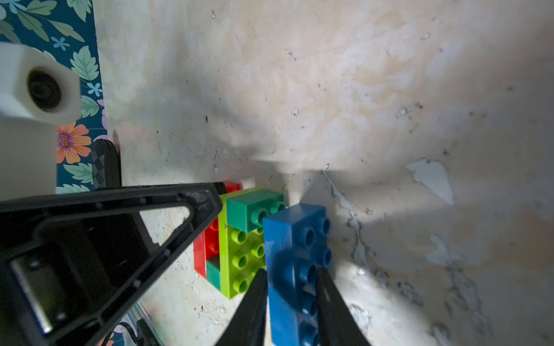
<question>how far should the hand go to the side and up or down to be in front of the long blue brick at 293,234
Use mm.</question>
<answer>3 mm to the right and 25 mm up</answer>
